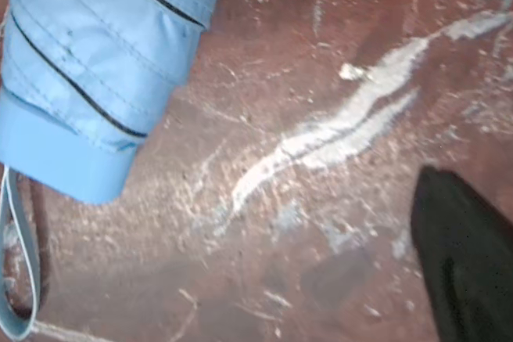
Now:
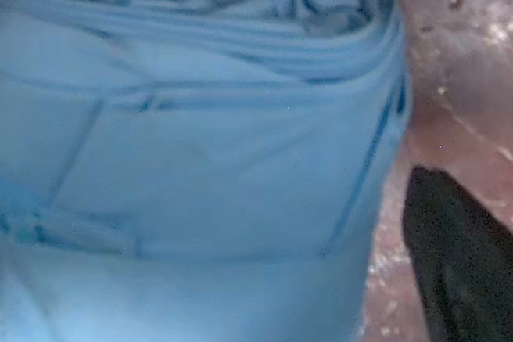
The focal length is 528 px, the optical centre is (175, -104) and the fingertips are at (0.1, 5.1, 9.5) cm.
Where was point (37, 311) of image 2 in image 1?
out of view
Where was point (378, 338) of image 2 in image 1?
[255, 1]
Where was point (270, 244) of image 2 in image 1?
out of view
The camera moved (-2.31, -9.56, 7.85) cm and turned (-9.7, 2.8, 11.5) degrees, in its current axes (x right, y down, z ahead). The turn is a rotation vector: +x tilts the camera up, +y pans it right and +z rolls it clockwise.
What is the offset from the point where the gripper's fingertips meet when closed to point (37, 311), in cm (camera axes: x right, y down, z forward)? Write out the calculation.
Same point in image 1: out of view, so can't triangulate
Depth by eye ≈ 7.8 cm
Right of the camera ≈ -2.0 cm
Down from the camera ≈ 5.7 cm
Offset = (right, down, depth) − fingertips = (-2.0, 5.7, 7.8) − (0.1, 5.1, 9.5) = (-2.1, 0.6, -1.7) cm
Is that point where the fingertips would close? maybe
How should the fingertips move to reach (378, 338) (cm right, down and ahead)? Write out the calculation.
Same point in image 1: (255, 1)
Lens distortion: small
With the camera's turn undone = (255, 1) rotated by (9.7, -2.8, -11.5) degrees = (238, -105)
Disparity in y = -105 − 338 = -443 px
Pixels from centre = -105 − (-104) = -1 px
Depth = (focal length × move down − pixels from centre × move ahead) ÷ disparity = (528 × (-9.56) − (-1) × 7.85) ÷ (-443) = (-5047.68 − (-7.85)) ÷ (-443) = -5039.83 ÷ (-443) = 11.4 cm
Right of the camera ≈ 4.4 cm
Down from the camera ≈ 8.9 cm
Offset = (right, down, depth) − fingertips = (4.4, 8.9, 11.4) − (0.1, 5.1, 9.5) = (4.3, 3.8, 1.9) cm
Is that point where the fingertips would close? no
